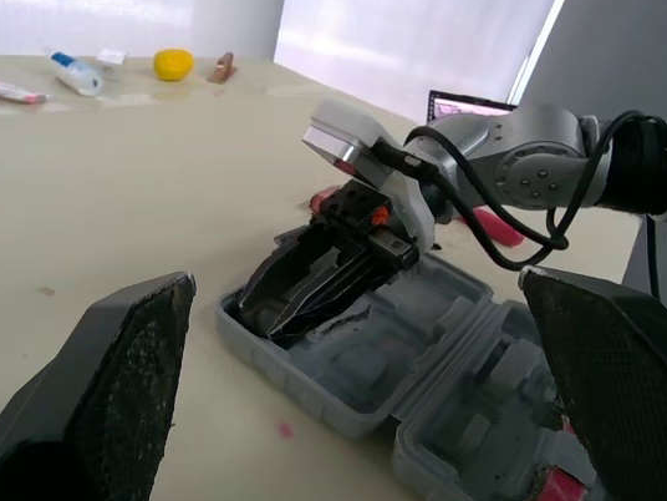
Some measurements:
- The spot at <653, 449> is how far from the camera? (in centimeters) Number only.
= 6.7
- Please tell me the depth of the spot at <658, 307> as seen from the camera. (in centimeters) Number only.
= 7.5
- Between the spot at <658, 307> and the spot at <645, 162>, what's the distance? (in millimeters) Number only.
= 253
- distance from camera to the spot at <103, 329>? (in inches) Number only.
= 2.7
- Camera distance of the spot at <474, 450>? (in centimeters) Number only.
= 24.8
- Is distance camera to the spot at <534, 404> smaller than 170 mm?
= No
